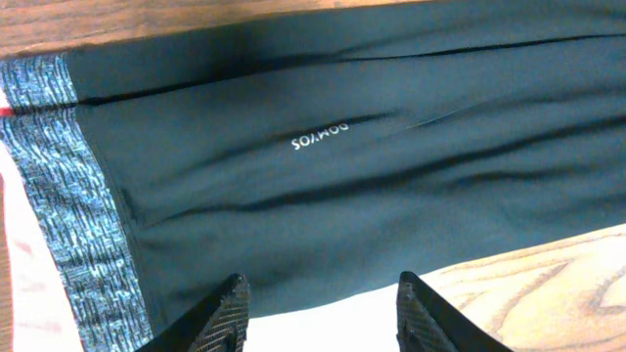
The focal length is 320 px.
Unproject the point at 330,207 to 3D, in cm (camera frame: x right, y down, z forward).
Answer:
(1.1, 2.2, 22.7)

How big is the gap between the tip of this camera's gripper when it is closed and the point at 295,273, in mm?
135

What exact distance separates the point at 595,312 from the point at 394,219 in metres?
0.205

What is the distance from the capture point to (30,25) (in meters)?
0.197

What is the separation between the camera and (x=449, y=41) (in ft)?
0.765

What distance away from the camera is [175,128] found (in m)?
0.203

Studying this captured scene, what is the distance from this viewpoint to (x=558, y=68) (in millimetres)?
248

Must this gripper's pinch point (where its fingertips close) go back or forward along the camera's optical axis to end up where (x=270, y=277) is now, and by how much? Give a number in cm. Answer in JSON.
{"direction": "forward", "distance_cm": 12.6}

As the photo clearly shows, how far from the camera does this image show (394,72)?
227 mm

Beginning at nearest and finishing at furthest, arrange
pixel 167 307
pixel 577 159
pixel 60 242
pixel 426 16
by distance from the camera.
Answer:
pixel 60 242 → pixel 167 307 → pixel 426 16 → pixel 577 159

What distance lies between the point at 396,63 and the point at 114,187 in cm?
20.5

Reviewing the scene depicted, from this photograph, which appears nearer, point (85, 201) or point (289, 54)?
point (85, 201)

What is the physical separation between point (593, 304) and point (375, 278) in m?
0.199

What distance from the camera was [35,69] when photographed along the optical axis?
0.189m

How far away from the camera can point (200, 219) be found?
8.38 inches

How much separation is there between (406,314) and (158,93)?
0.196m

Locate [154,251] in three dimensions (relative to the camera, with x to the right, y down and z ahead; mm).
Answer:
(-104, 49, 204)

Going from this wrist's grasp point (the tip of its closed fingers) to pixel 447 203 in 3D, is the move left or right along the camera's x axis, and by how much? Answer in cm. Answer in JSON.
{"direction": "right", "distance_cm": 10.0}

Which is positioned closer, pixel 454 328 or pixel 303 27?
pixel 454 328

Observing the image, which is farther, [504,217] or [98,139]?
[504,217]

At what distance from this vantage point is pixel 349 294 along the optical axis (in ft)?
0.775

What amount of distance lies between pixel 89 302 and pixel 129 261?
31mm

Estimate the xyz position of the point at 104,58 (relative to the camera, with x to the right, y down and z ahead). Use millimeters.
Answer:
(-134, -75, 200)

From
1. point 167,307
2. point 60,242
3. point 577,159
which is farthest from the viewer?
point 577,159

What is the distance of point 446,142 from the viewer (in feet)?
0.775

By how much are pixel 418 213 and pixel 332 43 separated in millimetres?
137

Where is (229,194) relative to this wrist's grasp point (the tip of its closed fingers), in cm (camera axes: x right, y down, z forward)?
(-5.7, -2.2, 12.0)
